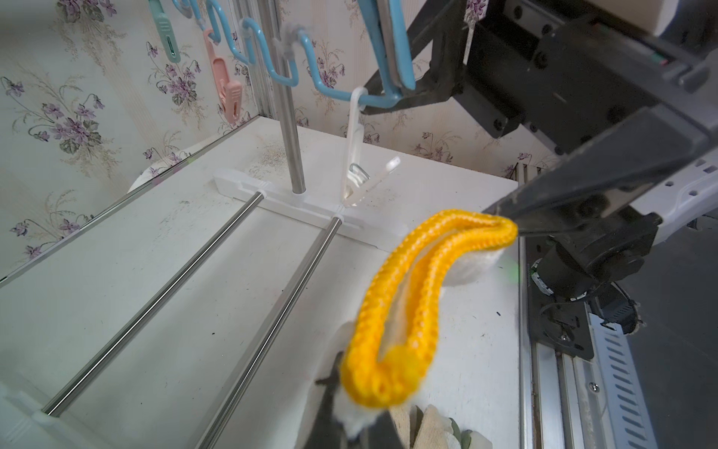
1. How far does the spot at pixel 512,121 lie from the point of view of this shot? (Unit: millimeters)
149 mm
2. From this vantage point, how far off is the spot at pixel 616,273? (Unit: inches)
11.5 in
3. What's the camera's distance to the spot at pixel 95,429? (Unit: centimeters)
26.3 cm
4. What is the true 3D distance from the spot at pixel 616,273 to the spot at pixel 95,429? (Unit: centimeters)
59.4 cm
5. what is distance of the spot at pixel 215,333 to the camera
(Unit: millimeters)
331 mm
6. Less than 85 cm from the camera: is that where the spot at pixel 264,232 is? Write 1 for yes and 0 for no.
1
